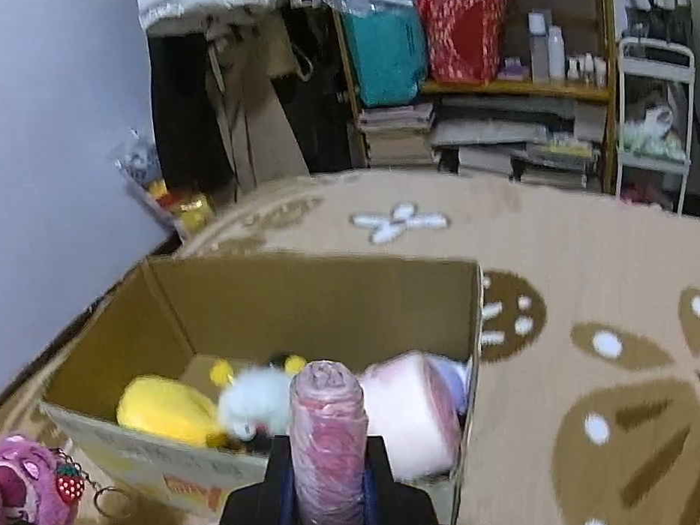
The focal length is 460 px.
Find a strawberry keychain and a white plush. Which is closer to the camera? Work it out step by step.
Strawberry keychain: pixel (70, 483), depth ≈ 18.3 cm
White plush: pixel (253, 403), depth ≈ 27.6 cm
Comparison: 18.3 < 27.6
Answer: strawberry keychain
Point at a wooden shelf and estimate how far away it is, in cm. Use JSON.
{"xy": [519, 88], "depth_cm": 94.5}
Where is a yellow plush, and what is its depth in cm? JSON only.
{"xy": [168, 408], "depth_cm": 27.5}
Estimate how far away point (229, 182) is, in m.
1.206
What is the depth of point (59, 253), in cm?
110.4
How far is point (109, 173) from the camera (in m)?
1.165
